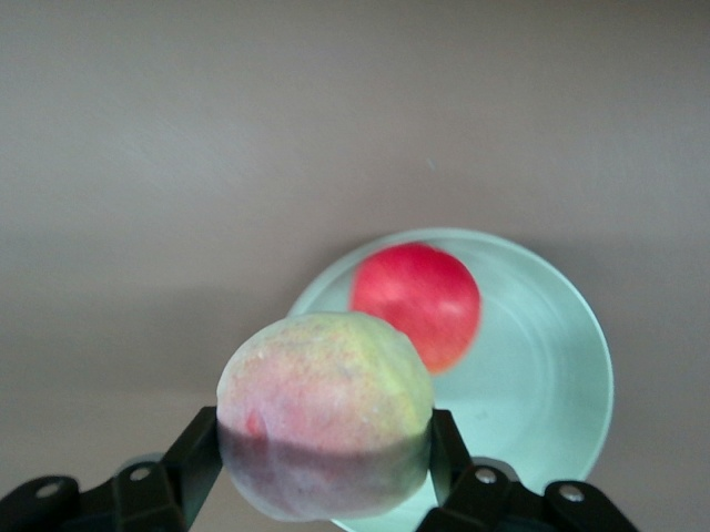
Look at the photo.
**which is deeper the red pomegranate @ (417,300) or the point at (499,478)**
the red pomegranate @ (417,300)

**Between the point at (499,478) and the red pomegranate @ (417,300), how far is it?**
12.4 cm

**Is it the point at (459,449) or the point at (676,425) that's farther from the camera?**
the point at (676,425)

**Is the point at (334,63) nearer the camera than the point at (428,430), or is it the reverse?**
the point at (428,430)

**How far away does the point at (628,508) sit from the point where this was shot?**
32.1 cm

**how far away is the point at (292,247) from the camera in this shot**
29.6 cm

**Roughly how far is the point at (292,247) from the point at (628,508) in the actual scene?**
31.8 cm

